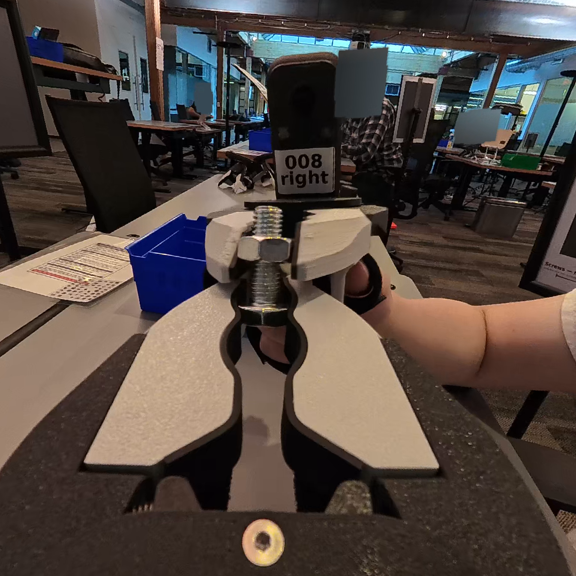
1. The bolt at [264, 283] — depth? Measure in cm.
11.5 cm.
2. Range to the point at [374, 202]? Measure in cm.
223.6 cm.
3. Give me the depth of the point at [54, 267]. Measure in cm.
59.4 cm.
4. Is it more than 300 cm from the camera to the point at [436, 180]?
Yes.
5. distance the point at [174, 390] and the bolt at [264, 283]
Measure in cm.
4.9 cm.
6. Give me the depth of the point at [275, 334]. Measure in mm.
206 mm.
